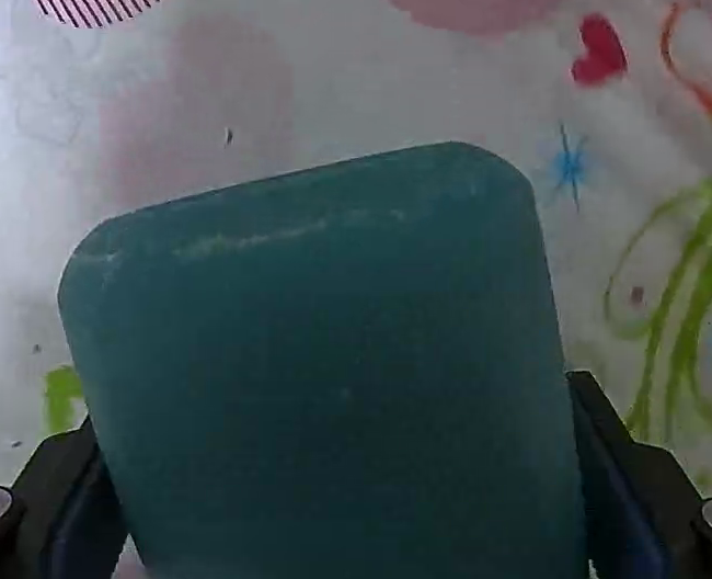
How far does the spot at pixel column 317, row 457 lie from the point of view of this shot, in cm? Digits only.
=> 7.7
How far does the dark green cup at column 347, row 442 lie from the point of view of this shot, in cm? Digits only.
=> 7.7
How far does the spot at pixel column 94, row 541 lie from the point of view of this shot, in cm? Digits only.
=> 8.4
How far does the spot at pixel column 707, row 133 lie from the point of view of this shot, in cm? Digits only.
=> 13.9
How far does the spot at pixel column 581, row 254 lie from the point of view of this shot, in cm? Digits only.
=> 14.0
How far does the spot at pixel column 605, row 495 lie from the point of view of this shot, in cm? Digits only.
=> 8.6
